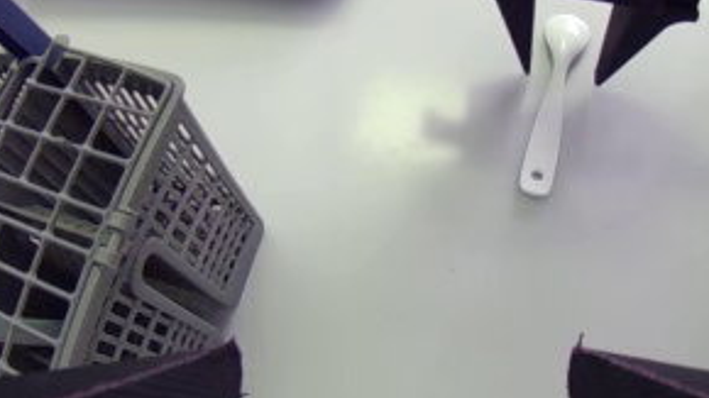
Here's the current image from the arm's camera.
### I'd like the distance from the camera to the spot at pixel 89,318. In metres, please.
Maybe 0.150 metres.

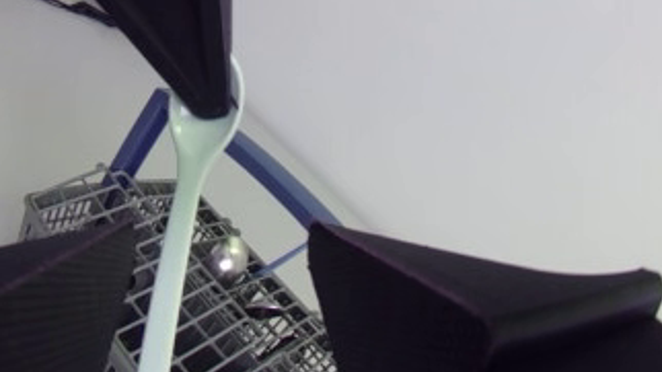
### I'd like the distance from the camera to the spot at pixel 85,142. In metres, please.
Maybe 0.521 metres.

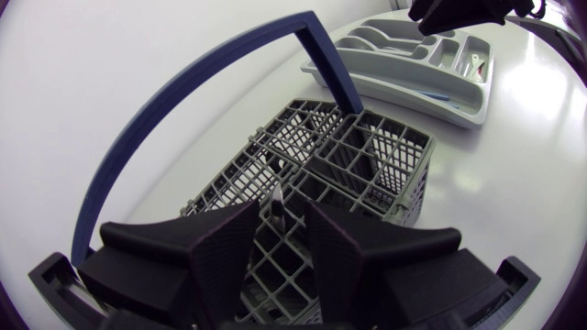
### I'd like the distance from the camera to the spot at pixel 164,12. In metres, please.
Maybe 0.395 metres.

